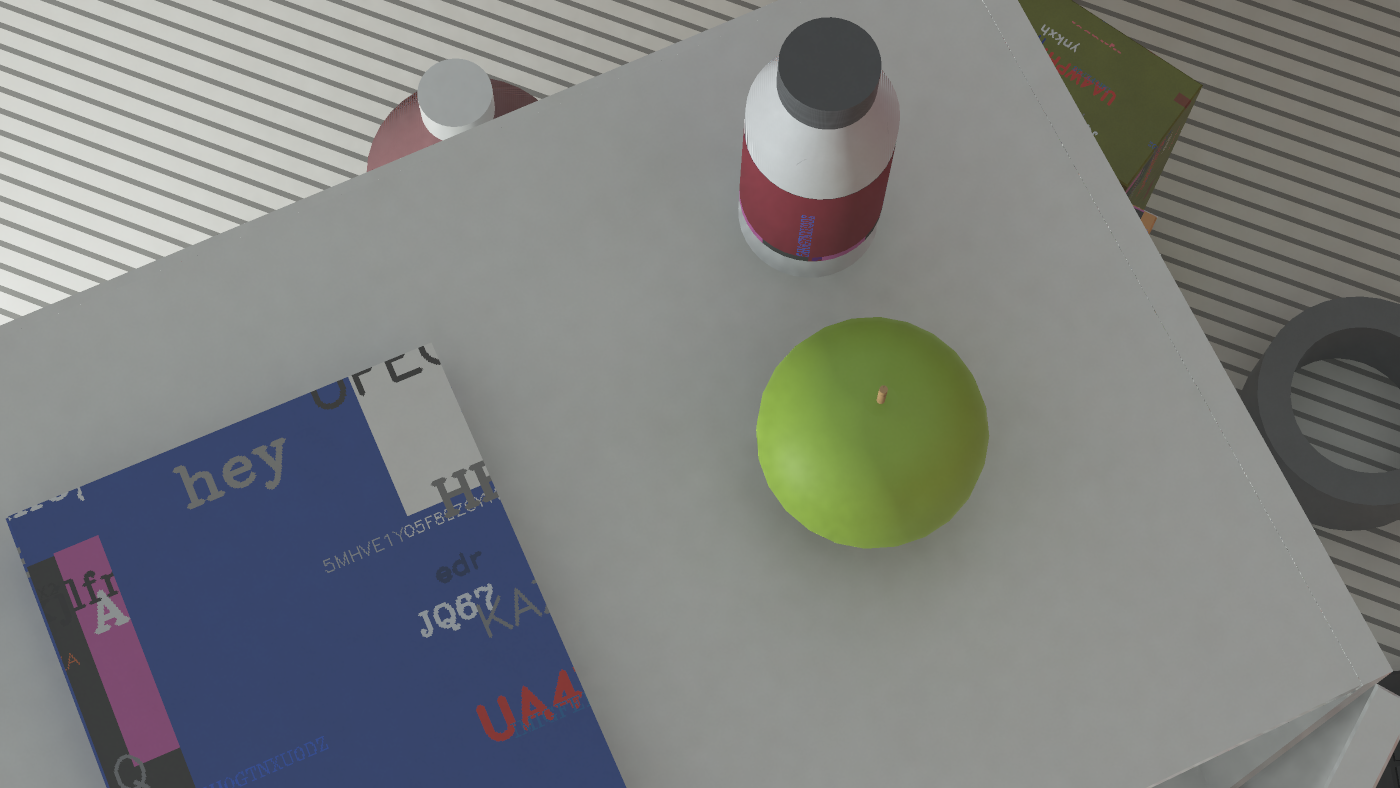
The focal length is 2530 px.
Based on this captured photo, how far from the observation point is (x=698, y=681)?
79.1cm

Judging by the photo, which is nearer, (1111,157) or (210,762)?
(210,762)

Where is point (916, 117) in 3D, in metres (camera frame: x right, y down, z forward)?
(0.073, -0.093, 0.852)

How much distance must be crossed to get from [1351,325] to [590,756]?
63.4 cm

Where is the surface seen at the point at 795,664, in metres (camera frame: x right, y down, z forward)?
(0.030, 0.085, 0.793)

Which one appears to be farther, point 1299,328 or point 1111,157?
point 1299,328

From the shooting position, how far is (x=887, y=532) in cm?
76.3

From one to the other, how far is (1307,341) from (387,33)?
0.510m

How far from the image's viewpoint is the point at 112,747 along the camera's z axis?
30.00 inches

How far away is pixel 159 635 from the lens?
0.773 meters

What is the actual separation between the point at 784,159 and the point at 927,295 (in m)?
0.098

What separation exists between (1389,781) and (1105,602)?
19.21 inches

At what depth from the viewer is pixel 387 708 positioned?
767 millimetres

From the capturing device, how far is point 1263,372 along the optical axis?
4.125ft

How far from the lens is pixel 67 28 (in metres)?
1.360

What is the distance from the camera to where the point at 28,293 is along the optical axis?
51.67 inches

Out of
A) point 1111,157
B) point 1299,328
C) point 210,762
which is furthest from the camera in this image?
point 1299,328

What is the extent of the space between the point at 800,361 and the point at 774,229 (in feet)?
0.185

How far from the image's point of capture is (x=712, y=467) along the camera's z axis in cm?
81.2

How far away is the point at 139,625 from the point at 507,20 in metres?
0.654

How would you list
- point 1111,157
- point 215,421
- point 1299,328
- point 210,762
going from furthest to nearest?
point 1299,328, point 1111,157, point 215,421, point 210,762

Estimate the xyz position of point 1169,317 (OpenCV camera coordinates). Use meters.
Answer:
(0.154, -0.025, 0.830)

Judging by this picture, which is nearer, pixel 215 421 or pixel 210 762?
pixel 210 762
